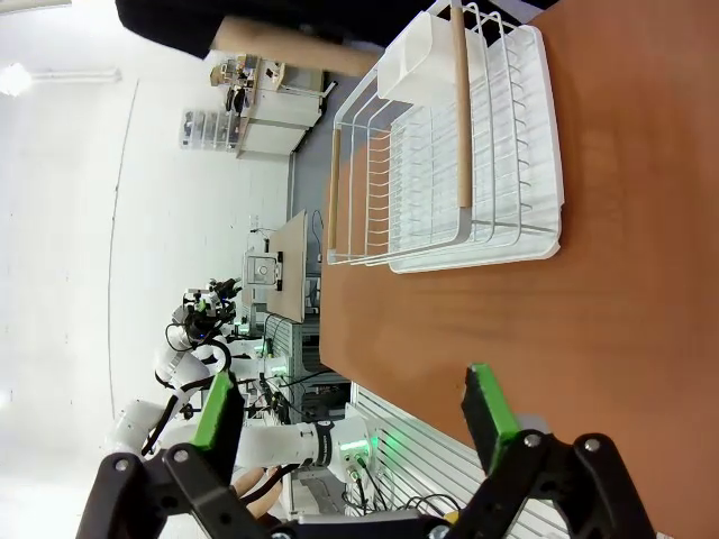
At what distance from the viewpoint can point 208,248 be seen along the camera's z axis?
515.8 cm

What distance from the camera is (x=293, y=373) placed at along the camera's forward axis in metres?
2.10

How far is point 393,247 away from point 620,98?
0.52 meters

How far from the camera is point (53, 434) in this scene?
13.710 feet

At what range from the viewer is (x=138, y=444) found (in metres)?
0.93

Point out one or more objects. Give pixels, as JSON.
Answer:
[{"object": "rack", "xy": [448, 157]}]

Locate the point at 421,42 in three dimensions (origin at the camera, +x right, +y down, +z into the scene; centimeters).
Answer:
(8.2, -31.2, 47.3)

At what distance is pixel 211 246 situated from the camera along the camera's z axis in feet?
16.98

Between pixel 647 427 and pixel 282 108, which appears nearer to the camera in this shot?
pixel 647 427

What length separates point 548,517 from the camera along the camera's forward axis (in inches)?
17.52

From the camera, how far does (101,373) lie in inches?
178.51

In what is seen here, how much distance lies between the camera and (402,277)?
2.536 ft

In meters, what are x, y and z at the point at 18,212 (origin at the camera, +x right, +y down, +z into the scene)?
(-4.539, -0.871, 4.010)

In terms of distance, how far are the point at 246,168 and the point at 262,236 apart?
96.5 cm

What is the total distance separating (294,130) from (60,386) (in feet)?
15.12

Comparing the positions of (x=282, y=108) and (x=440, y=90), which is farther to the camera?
(x=282, y=108)

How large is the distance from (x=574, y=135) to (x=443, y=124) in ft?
0.91

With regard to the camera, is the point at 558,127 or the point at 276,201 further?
the point at 276,201
